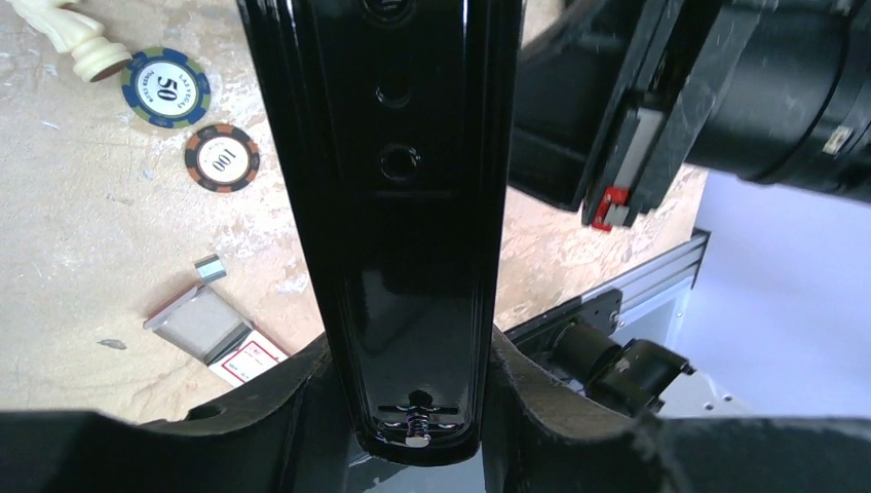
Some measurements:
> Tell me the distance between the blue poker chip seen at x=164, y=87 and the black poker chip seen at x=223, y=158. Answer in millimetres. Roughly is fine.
45mm
